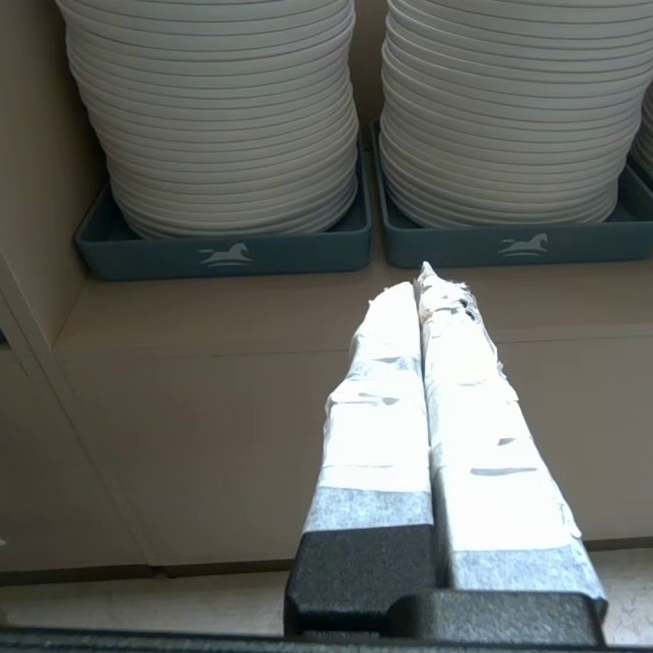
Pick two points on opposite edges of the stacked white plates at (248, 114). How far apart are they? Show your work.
True size ≈ 22.1 cm
Edge pixels: (90, 119), (356, 112)
Size in pixels = √((356 − 90)² + (119 − 112)²) = 266 px
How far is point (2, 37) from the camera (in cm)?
40.2
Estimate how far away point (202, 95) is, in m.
0.428
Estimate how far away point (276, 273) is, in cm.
51.5
